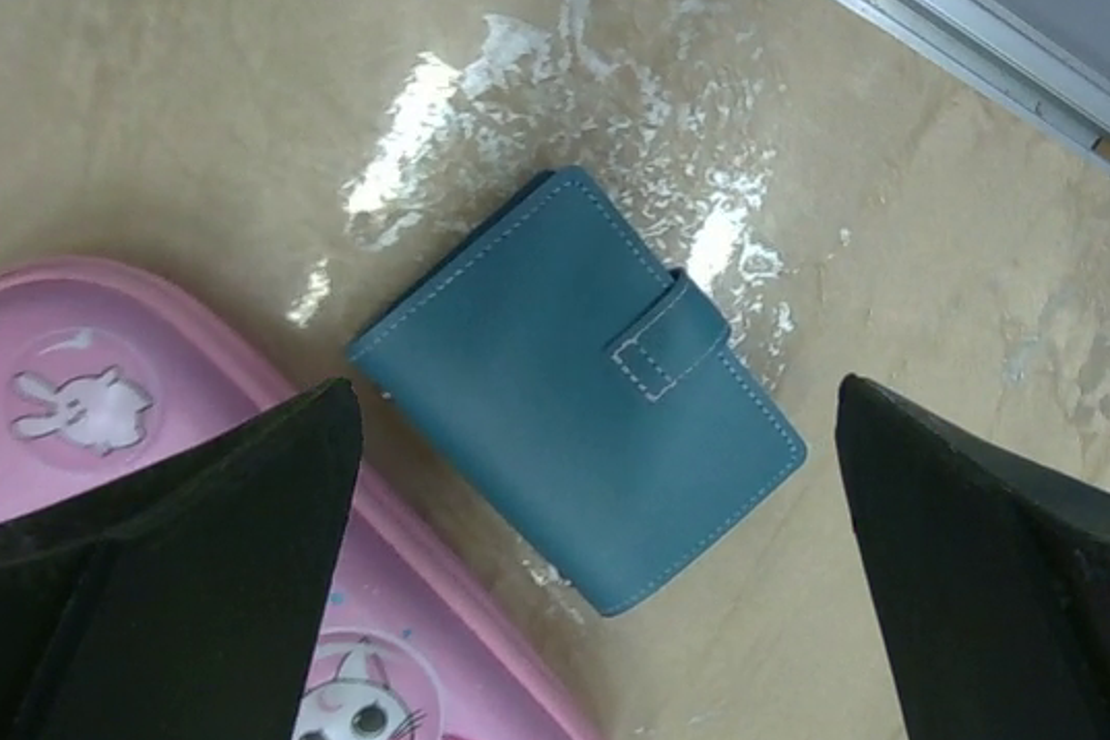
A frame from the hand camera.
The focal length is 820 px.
1. For a 0.2 m opening, is the teal wallet located at (569,368) narrow enough? Yes or no?
Yes
2. What's the z-distance of the teal wallet located at (569,368) from the camera? Measure in metres. Roughly is fine.
0.21 m
